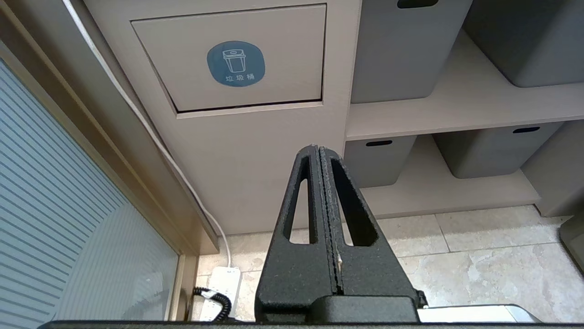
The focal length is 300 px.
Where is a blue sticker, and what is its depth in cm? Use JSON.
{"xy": [236, 63], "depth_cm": 52.3}
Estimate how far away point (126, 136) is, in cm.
56.3
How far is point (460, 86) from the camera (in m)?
0.791
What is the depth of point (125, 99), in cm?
48.0
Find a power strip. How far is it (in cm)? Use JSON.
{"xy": [226, 275], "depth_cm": 93.0}
